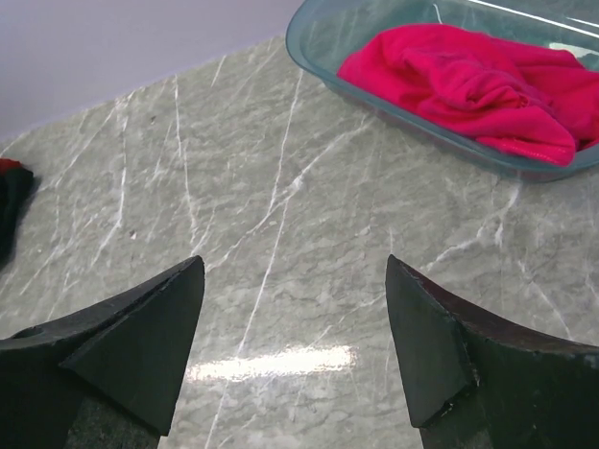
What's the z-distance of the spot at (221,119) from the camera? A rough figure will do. Roughly 53 centimeters from the viewpoint.
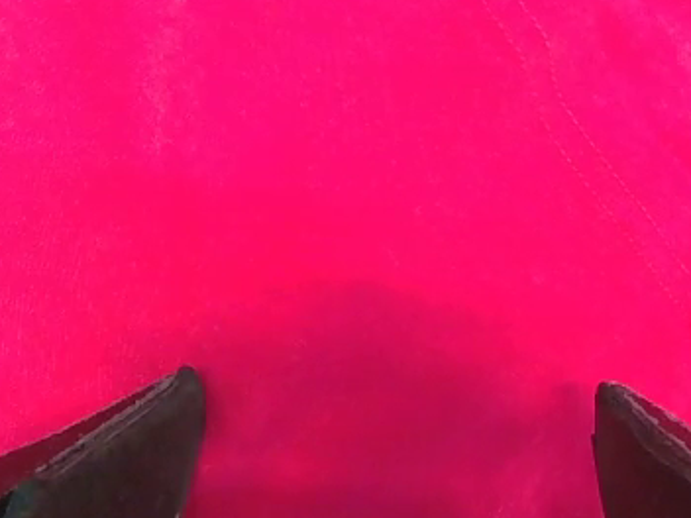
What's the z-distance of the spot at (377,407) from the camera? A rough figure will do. Roughly 15 centimeters from the viewpoint.
